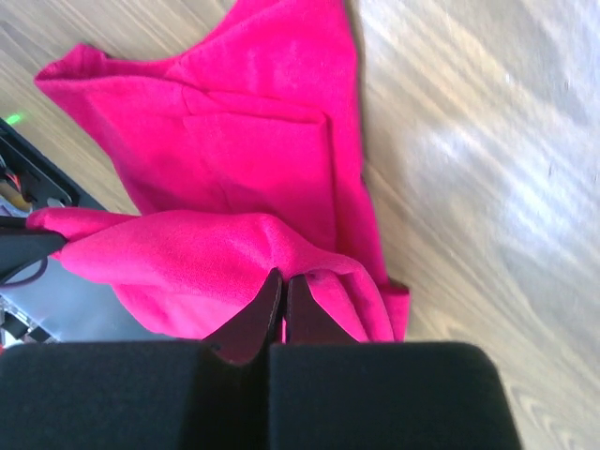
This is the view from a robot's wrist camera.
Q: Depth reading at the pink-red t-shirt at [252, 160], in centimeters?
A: around 21.9 centimetres
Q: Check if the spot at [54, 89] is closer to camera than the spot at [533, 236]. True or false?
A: false
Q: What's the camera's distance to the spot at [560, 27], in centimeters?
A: around 13.5 centimetres
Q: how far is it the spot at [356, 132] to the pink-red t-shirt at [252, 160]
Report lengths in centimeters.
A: around 6.5 centimetres
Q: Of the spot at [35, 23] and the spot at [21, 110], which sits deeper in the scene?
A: the spot at [21, 110]
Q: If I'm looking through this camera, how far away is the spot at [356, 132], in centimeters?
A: around 18.9 centimetres
